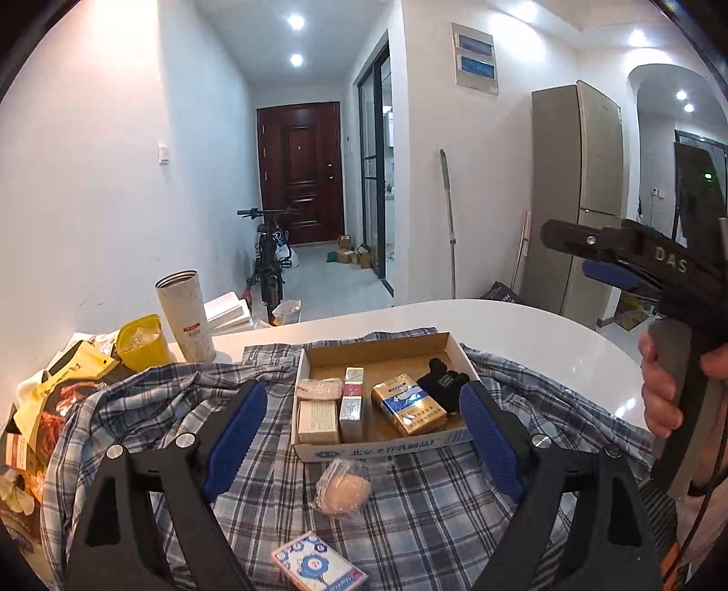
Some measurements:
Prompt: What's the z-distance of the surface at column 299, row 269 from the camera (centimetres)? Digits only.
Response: 320.7

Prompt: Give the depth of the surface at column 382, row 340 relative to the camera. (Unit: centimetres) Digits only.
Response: 43.3

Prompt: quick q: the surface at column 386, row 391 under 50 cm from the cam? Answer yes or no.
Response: yes

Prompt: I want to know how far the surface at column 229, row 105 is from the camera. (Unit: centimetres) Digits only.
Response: 182.7

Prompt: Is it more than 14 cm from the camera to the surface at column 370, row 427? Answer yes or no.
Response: yes

